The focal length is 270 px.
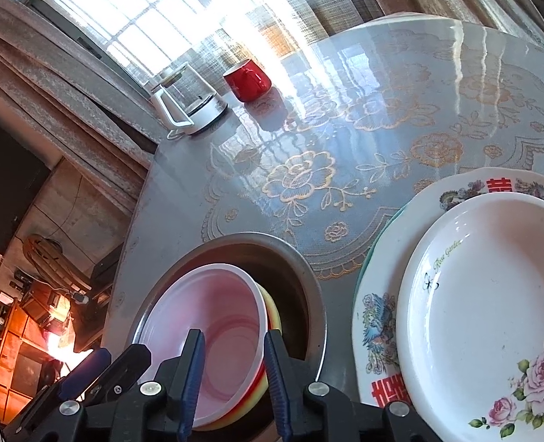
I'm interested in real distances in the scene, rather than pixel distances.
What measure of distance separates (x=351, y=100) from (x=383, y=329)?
340 millimetres

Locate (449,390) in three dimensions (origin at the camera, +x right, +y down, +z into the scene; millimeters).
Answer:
(92, 76, 93)

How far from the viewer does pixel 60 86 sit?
693mm

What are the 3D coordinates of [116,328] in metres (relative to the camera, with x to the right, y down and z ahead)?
(-0.209, 0.141, 0.303)

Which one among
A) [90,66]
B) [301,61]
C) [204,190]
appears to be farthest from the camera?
[90,66]

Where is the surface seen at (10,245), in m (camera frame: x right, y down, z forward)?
(-1.851, 0.087, 1.270)

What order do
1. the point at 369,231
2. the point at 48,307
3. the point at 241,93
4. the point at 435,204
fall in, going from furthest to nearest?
1. the point at 48,307
2. the point at 241,93
3. the point at 369,231
4. the point at 435,204

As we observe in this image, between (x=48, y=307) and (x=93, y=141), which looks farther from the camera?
(x=48, y=307)

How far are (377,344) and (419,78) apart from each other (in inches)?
15.05

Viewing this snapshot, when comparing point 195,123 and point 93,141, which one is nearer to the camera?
point 195,123

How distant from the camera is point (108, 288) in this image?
4.120 feet

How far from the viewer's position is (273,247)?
173 mm

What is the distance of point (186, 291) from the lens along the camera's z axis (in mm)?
183

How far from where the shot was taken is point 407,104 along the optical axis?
0.293 metres

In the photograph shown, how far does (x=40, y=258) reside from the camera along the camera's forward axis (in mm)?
1315

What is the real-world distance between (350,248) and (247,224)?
124 millimetres

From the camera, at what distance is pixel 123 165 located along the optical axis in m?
1.064

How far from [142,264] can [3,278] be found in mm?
2391

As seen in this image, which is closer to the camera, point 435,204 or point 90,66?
point 435,204

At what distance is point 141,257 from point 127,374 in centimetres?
28.9

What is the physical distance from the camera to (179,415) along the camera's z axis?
5.9 cm

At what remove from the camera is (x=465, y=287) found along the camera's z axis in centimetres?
11.9

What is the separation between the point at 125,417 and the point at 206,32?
121.4 centimetres
